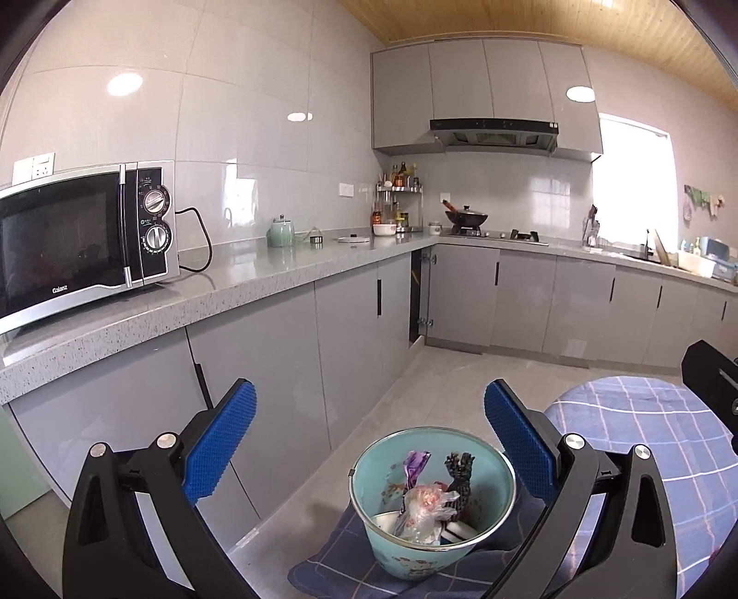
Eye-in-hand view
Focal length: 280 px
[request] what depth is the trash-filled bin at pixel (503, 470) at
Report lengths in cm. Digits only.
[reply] 31.1
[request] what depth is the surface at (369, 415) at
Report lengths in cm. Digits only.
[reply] 127.4
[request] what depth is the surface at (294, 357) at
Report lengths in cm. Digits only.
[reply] 72.3
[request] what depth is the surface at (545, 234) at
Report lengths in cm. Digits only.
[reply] 188.3
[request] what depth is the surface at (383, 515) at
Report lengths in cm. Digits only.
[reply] 35.2
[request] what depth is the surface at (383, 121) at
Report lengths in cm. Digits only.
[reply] 189.7
